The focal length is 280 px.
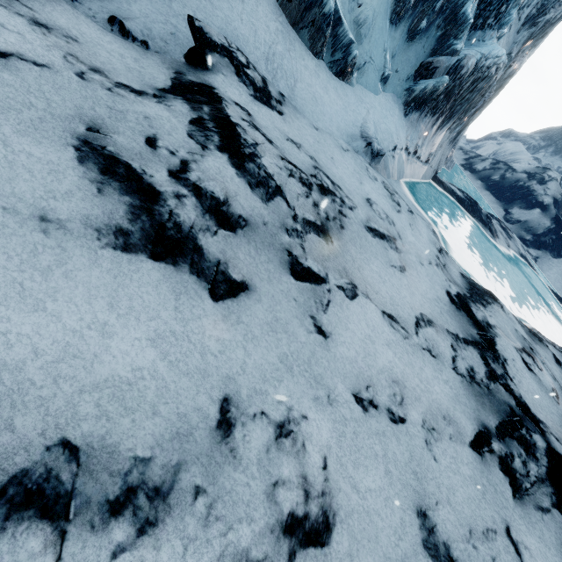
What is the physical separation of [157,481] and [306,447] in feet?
5.09

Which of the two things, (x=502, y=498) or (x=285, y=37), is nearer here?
(x=502, y=498)

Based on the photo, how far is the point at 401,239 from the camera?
8.23m

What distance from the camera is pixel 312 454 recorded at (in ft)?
10.2

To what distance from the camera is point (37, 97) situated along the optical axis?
344 cm

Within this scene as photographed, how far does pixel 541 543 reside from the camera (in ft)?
13.9

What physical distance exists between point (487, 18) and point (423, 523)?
2074 cm

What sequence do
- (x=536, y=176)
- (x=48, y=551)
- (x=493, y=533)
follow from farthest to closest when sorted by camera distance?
(x=536, y=176) > (x=493, y=533) > (x=48, y=551)

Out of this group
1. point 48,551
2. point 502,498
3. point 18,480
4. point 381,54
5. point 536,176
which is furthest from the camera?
point 536,176

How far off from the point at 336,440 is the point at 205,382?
5.85 ft

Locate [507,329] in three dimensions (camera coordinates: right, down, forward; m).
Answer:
(6.85, 1.47, 8.48)

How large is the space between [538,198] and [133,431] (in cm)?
4451

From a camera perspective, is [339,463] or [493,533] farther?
[493,533]

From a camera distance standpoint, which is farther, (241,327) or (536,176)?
(536,176)

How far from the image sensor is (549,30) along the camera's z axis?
70.6 ft

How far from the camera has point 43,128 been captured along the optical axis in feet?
10.8

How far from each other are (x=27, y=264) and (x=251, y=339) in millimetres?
2341

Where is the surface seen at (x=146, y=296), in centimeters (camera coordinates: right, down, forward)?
(-147, 17, 307)

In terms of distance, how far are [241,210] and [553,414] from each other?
8464mm

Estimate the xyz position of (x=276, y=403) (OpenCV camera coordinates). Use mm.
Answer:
(-55, 1397, 3205)

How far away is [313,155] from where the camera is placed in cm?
731

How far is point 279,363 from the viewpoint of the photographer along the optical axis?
3533 mm

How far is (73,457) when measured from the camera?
80.6 inches
